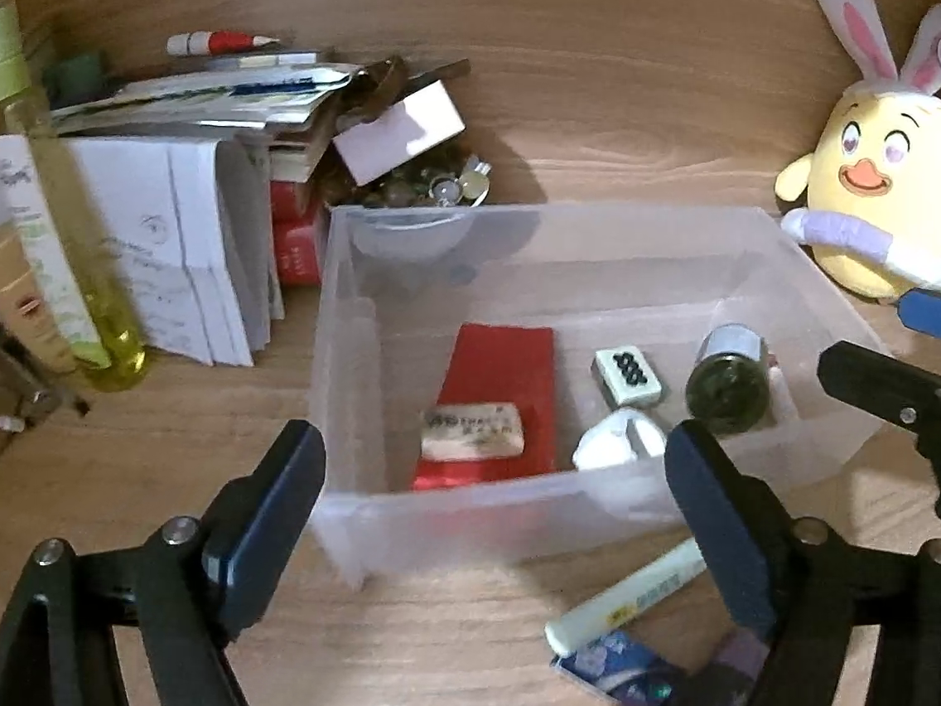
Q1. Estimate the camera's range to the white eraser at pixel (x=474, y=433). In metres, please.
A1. It's about 0.192 metres away.

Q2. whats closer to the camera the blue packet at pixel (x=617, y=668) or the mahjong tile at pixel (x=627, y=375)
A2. The blue packet sits closer.

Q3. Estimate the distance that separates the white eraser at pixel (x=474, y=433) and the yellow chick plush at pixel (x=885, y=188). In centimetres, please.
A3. Looks like 33.7 centimetres.

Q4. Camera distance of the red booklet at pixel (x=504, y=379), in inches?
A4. 9.8 inches or so.

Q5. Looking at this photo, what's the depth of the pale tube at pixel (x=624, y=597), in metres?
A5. Estimated at 0.160 metres.

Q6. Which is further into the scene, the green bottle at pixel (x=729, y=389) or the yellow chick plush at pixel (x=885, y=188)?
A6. The farther one is the yellow chick plush.

